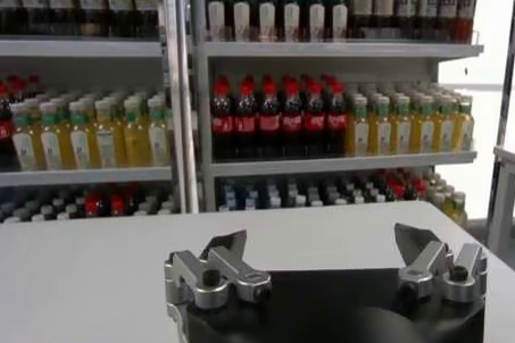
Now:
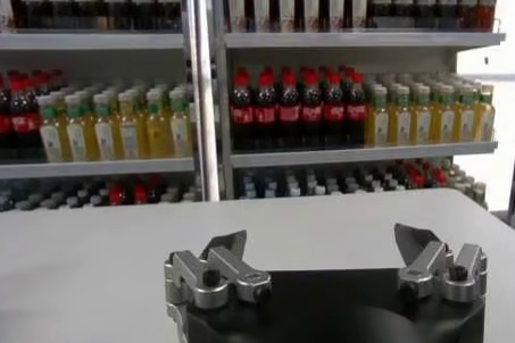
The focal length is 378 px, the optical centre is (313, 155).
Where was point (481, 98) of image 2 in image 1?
[460, 108]
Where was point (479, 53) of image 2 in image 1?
[459, 64]
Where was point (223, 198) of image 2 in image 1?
[203, 207]
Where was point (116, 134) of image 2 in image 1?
[92, 142]
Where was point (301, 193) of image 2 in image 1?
[282, 203]
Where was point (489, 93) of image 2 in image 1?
[468, 104]
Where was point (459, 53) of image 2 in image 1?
[440, 64]
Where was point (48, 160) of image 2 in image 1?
[21, 169]
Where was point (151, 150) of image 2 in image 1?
[129, 159]
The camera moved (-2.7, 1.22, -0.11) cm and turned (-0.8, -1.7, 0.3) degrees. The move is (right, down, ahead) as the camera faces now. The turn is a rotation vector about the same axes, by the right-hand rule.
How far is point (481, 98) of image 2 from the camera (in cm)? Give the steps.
Same point in image 1: (460, 108)
Lens distortion: small
Corrected for the turn = (460, 108) rotated by (0.8, 1.7, -0.3) degrees = (473, 101)
Disparity in x = 473 − 481 = -8 px, too small to triangulate
Depth by eye ≈ 123.1 cm
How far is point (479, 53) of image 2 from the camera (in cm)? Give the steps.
Same point in image 1: (459, 64)
Lens distortion: small
Corrected for the turn = (459, 64) rotated by (0.8, 1.7, -0.3) degrees = (472, 56)
Disparity in x = 472 − 479 = -7 px, too small to triangulate
Depth by eye ≈ 159.7 cm
